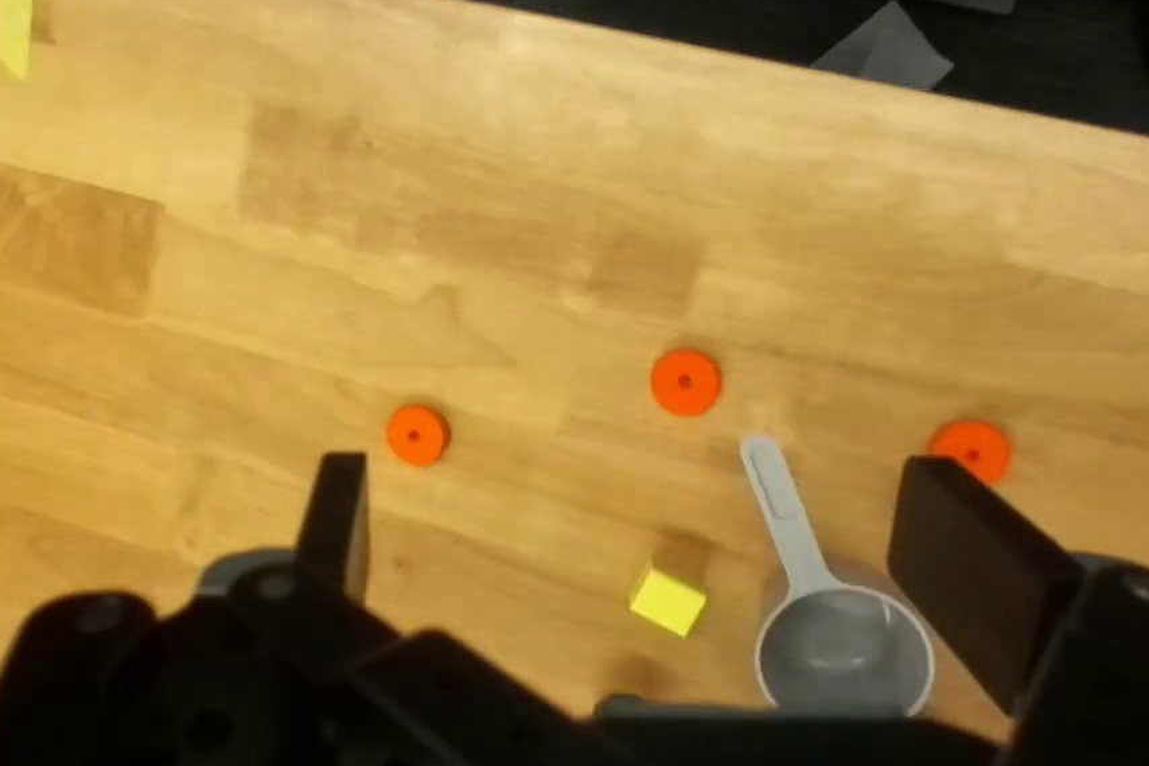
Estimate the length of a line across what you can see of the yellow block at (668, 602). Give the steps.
Actual size: about 3.6 cm
Edge pixels: (637, 587), (698, 617)
Size in pixels = sqrt((698 - 637)^2 + (617 - 587)^2) = 68 px
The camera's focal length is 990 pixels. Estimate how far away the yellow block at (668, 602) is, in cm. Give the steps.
Depth = focal length * actual size / size in pixels = 990 * 3.6 / 68 = 52.4 cm
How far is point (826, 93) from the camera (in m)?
0.498
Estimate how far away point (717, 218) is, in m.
0.524
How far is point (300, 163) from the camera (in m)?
0.572
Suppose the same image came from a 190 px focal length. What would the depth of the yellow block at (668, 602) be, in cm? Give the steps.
Depth = focal length * actual size / size in pixels = 190 * 3.6 / 68 = 10.1 cm
